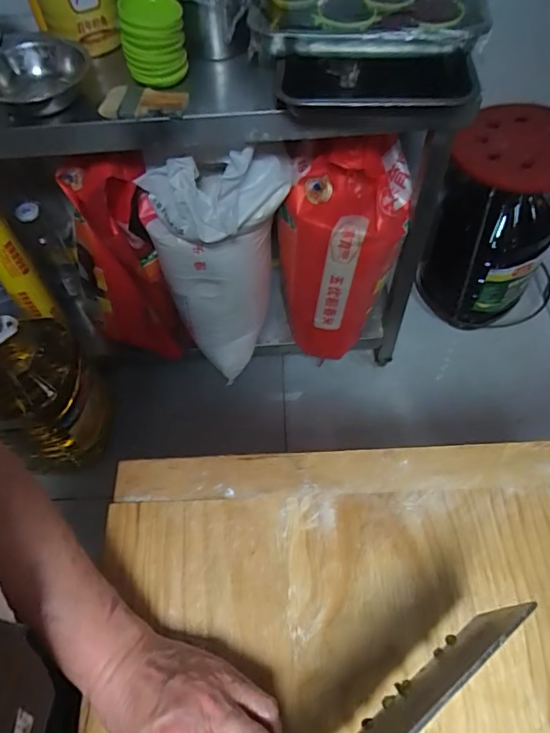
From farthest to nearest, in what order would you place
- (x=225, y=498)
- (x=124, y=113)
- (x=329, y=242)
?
(x=329, y=242)
(x=124, y=113)
(x=225, y=498)

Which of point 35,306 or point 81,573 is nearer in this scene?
point 81,573

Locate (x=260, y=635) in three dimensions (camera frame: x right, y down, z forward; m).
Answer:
(-0.011, 0.192, 0.367)

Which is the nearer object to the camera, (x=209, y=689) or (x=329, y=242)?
(x=209, y=689)

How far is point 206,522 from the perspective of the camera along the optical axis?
412 millimetres

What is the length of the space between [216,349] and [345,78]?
625 millimetres

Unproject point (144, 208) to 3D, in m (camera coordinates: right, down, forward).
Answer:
(-0.256, -0.310, 1.008)

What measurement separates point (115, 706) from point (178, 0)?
33.62 inches

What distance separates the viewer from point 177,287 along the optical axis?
43.45 inches

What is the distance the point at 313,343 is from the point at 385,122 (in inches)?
23.72

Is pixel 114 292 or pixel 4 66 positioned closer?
pixel 4 66

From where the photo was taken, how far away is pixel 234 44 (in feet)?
2.63

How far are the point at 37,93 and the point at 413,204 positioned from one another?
72.1 centimetres

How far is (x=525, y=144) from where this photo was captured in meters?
1.18

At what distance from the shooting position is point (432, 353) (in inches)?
61.09

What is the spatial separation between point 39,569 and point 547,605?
0.35 meters

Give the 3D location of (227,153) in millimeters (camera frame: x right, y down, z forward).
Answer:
(-80, -358, 863)

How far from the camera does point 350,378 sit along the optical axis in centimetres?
151.0

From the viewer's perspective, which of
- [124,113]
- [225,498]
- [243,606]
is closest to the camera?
[243,606]

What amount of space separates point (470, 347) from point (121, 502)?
1.40m

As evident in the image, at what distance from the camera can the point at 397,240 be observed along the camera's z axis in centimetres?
104.7

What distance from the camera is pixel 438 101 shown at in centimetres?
72.6

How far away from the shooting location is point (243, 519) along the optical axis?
413 mm
